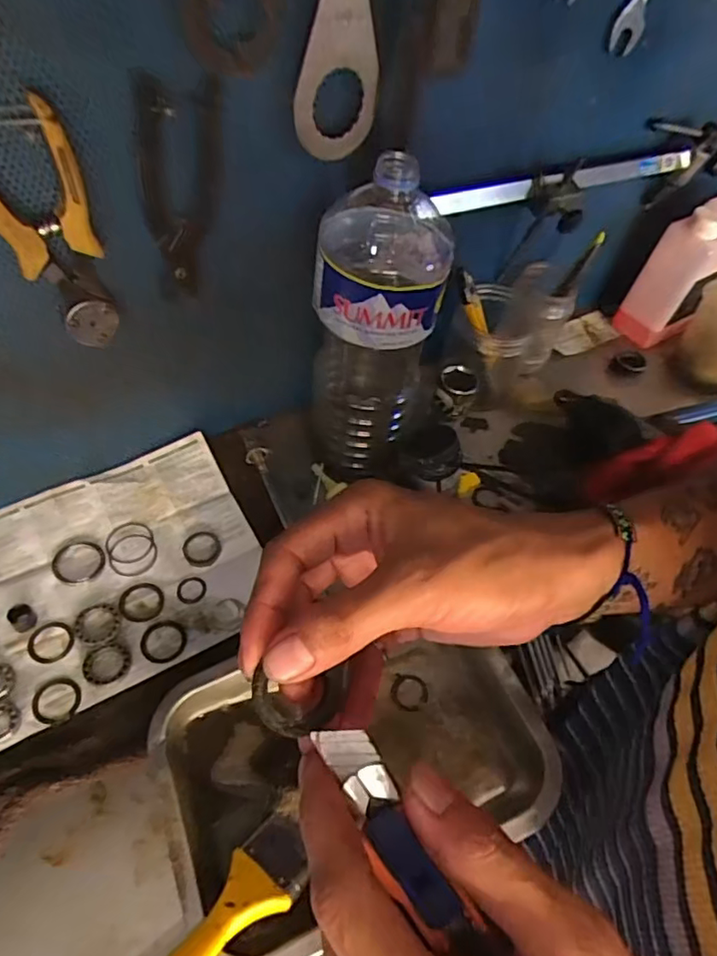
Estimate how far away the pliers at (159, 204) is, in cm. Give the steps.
Edge pixels: (170, 92), (170, 298)
Real size across the line of sight: about 14.5 cm
Size in pixels = 298 - 92 = 206 px
Focal length: about 580 px
Distance from the camera = focal length * real size / size in pixels = 580 * 14.5 / 206 = 40.8 cm
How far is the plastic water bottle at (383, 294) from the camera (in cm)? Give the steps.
Edge pixels: (412, 155), (326, 468)
Real size across the line of sight: about 28.8 cm
Size in pixels = sqrt((412 - 326)^2 + (468 - 155)^2) = 325 px
Distance from the camera = focal length * real size / size in pixels = 580 * 28.8 / 325 = 51.4 cm
